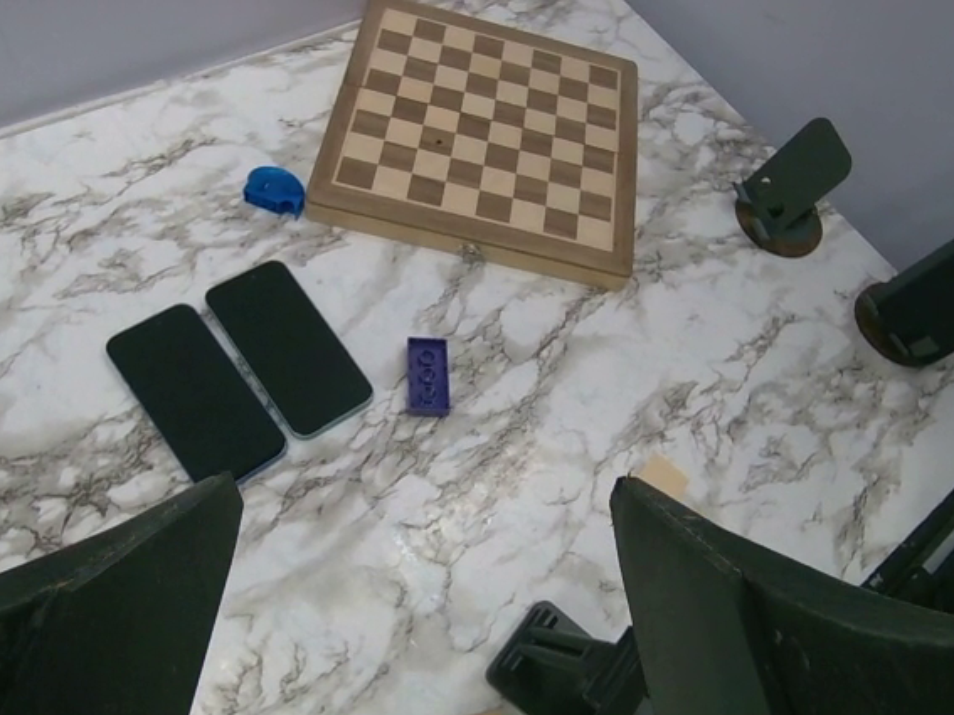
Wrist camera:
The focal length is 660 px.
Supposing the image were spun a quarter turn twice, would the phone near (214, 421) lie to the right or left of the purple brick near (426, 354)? Right
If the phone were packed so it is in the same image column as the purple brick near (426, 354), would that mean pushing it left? No
